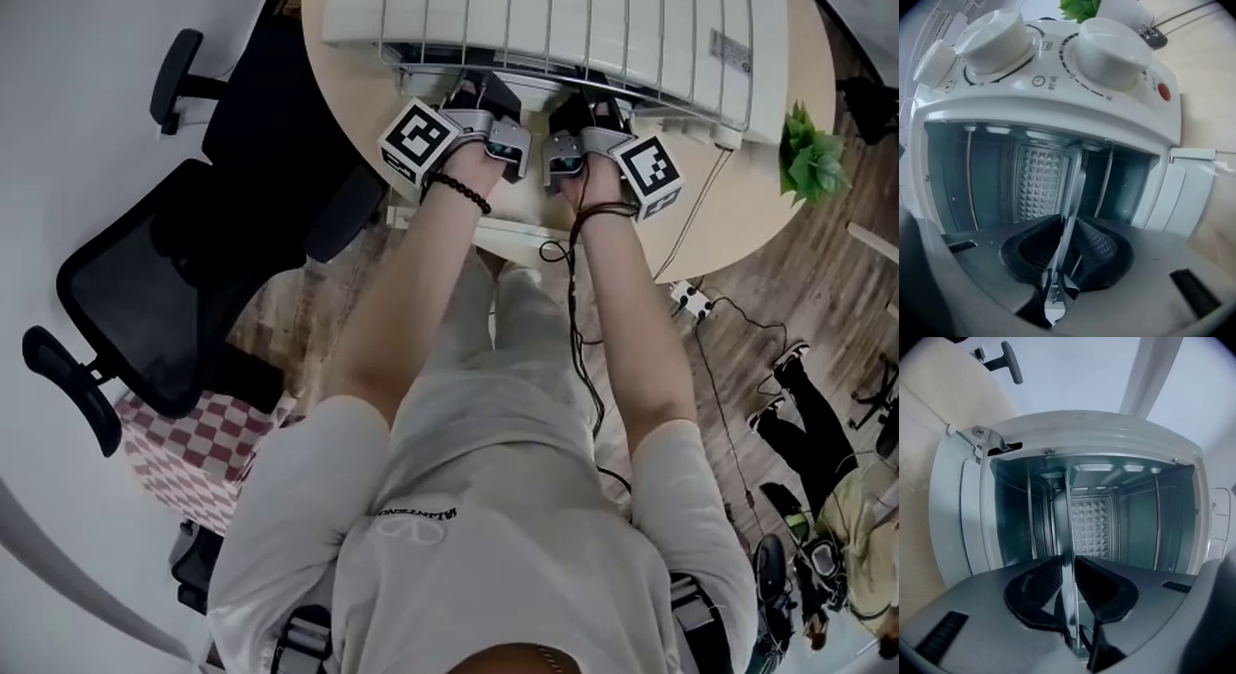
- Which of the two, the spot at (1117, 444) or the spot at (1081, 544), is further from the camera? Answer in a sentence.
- That's the spot at (1081, 544).
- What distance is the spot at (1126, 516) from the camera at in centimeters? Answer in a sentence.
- I'd estimate 25.9 cm.
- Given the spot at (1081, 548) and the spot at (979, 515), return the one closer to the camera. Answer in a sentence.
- The spot at (979, 515) is closer.
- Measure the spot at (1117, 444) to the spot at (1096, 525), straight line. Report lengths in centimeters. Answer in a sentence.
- I'd say 28.2 cm.
